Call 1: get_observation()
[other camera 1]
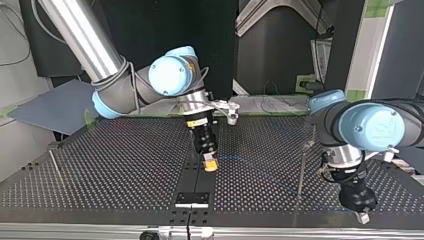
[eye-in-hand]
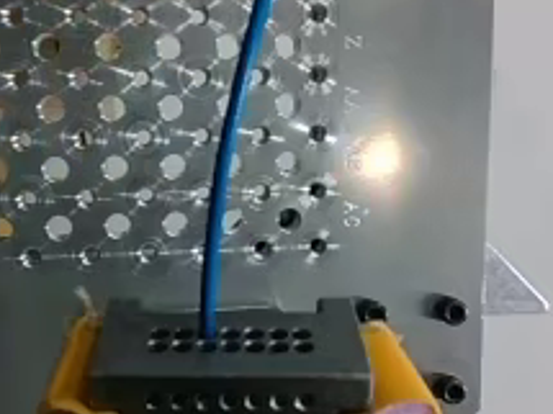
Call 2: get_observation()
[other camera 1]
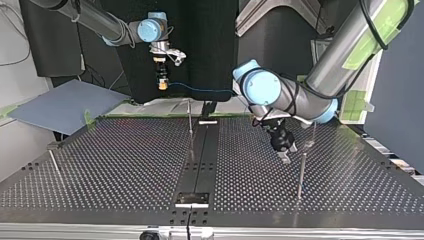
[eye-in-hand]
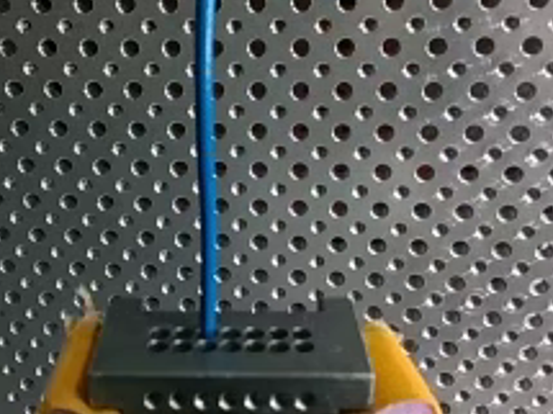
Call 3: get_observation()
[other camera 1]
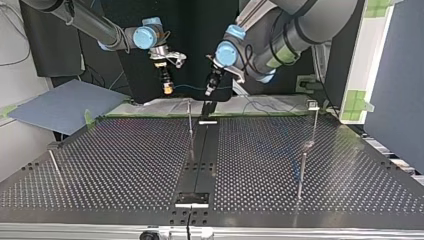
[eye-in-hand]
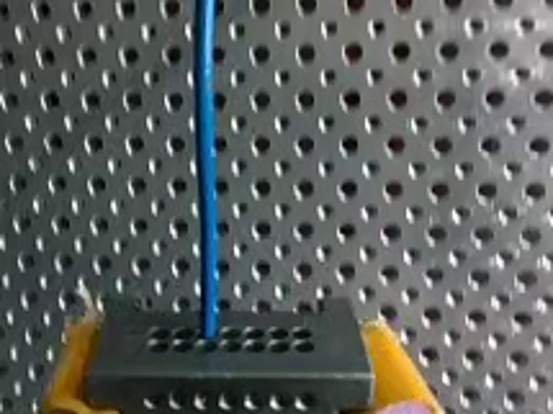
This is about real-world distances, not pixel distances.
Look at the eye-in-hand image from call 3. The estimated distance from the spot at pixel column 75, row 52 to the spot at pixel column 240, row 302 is 14 centimeters.
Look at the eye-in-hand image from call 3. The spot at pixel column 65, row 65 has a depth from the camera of 35 centimeters.
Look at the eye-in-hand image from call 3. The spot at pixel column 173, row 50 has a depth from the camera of 35 centimeters.
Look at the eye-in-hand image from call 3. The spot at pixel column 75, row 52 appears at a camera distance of 35 centimeters.
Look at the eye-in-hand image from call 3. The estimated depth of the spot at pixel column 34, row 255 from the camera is 38 centimeters.
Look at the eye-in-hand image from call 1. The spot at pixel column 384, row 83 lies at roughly 27 centimeters from the camera.
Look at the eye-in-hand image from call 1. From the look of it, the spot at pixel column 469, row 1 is 28 centimeters from the camera.
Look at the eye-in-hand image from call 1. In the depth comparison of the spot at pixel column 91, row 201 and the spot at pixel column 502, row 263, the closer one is the spot at pixel column 91, row 201.
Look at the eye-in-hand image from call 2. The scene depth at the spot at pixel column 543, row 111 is 36 centimeters.
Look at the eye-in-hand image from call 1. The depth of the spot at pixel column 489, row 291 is 31 centimeters.
